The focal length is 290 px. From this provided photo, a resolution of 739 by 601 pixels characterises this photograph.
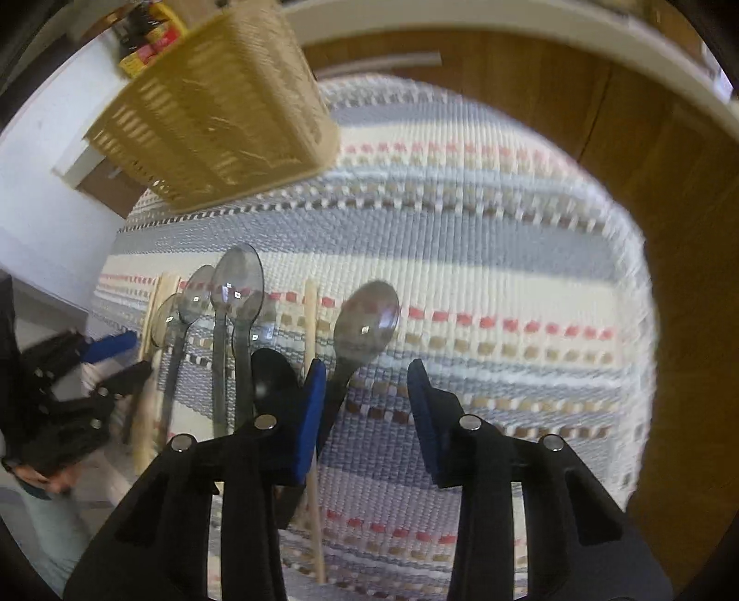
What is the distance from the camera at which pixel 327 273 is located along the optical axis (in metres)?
0.183

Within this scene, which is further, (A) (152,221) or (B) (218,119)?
(A) (152,221)

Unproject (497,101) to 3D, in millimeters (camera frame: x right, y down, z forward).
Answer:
(170, -260, 275)

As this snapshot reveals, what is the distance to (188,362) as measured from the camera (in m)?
0.194

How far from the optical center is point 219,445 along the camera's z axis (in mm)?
71

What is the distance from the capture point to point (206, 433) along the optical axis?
173mm

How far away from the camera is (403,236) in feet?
0.583

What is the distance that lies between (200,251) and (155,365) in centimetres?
11.5

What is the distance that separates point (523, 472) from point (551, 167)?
0.201 meters

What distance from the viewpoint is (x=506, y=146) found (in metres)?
0.176

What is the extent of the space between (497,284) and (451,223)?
49 millimetres

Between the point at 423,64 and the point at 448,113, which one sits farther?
the point at 423,64

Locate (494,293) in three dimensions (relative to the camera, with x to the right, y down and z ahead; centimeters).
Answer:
(7.3, -0.4, 15.3)

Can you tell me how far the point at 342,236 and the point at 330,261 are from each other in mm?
19

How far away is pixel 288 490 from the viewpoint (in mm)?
142

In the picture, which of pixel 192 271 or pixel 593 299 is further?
pixel 192 271

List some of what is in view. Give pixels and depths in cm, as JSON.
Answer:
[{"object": "black spoon", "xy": [270, 375], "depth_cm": 15.4}, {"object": "single chopstick", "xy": [310, 342], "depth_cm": 17.3}]

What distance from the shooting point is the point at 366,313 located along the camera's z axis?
16.9 centimetres
